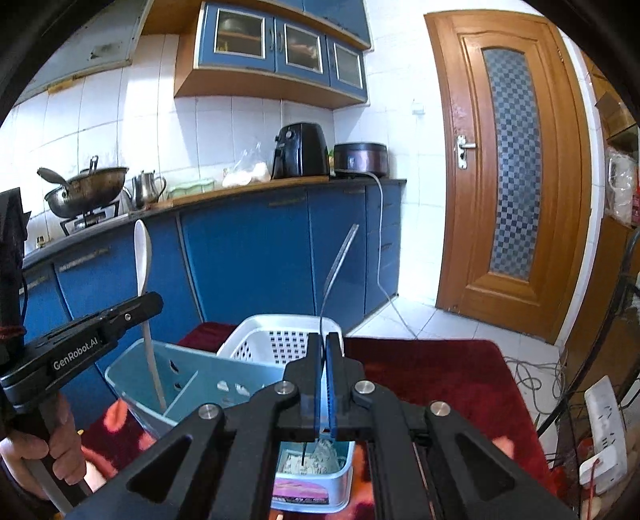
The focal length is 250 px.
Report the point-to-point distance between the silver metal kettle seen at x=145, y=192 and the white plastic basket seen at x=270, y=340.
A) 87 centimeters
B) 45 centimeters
A) 87 centimeters

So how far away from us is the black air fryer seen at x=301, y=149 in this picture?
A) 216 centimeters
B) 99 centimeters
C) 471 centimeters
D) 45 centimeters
B) 99 centimeters

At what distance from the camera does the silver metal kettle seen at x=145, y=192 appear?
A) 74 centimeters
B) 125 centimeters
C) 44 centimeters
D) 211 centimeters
A) 74 centimeters

